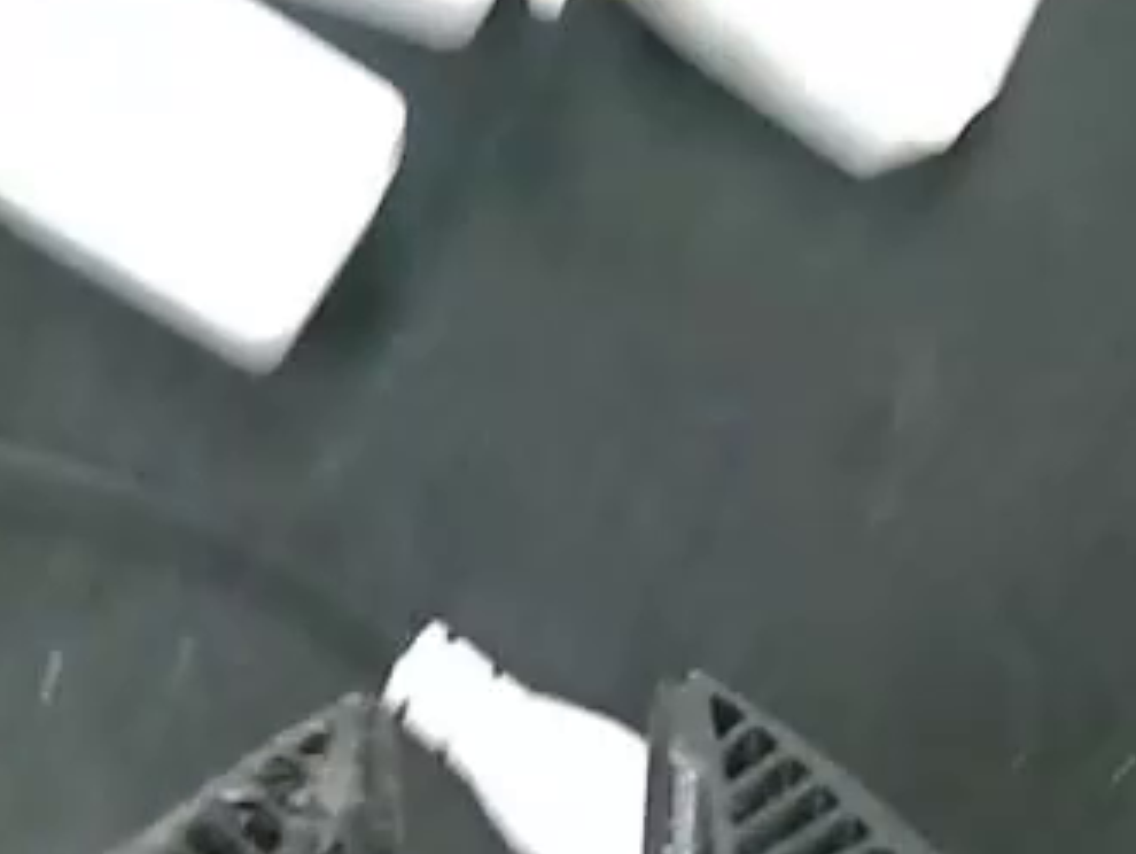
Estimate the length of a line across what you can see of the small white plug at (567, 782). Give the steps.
Actual size ≈ 2.1 cm
Opposite edges: (502, 837), (629, 731)
Size in the image = √((629 - 502)² + (837 - 731)²) = 165 px
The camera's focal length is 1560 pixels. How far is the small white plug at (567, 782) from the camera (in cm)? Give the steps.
Distance = focal length × actual size / size in the image = 1560 × 2.1 / 165 = 19.9 cm
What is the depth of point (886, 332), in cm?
21.3
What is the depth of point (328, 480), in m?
0.194
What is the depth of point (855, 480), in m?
0.212
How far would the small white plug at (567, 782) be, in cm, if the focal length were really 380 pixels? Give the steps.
Distance = focal length × actual size / size in the image = 380 × 2.1 / 165 = 4.8 cm
